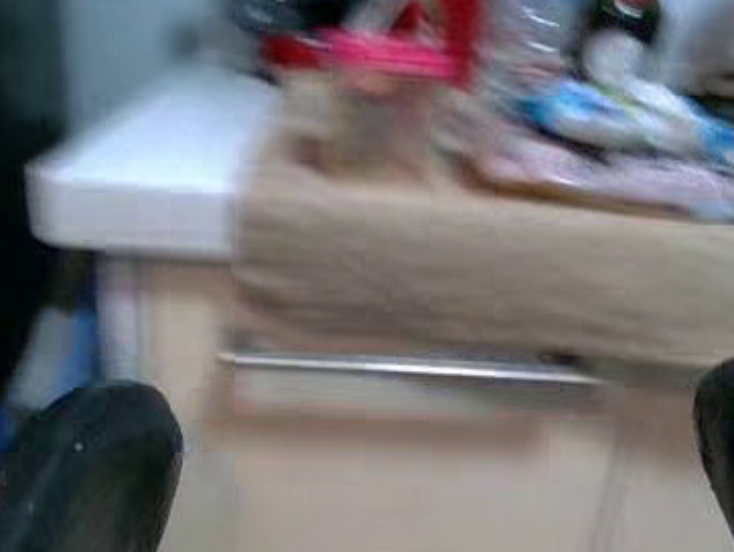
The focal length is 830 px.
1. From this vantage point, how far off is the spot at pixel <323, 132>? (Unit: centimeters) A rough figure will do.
Approximately 42 centimeters
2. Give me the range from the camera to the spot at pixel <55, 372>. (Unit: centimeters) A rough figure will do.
Approximately 39 centimeters
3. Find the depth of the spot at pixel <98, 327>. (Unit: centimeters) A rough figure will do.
Approximately 44 centimeters
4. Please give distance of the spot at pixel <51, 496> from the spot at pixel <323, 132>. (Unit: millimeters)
Approximately 365 millimeters
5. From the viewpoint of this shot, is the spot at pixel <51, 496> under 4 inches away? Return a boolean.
True
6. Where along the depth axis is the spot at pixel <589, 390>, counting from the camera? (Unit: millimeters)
Approximately 471 millimeters
